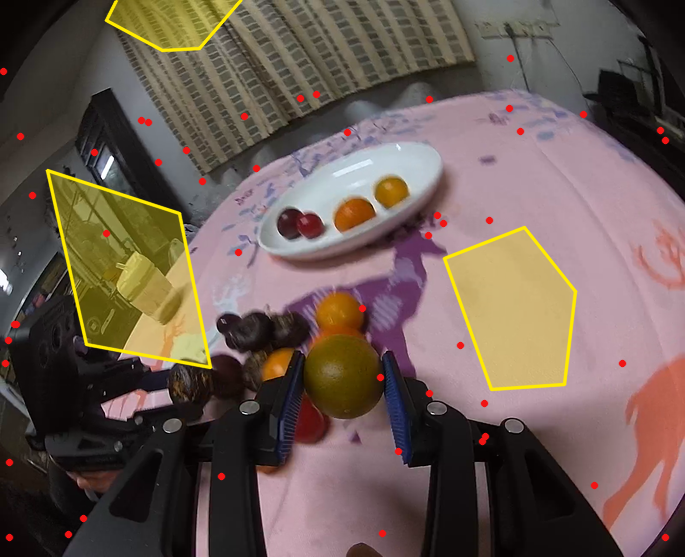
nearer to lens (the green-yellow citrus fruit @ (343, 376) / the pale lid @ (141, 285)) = green-yellow citrus fruit
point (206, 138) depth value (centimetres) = 99
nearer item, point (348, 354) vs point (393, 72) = point (348, 354)
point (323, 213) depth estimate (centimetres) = 36
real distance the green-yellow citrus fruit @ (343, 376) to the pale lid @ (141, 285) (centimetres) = 41
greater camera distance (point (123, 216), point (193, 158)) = point (123, 216)
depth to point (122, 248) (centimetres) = 165
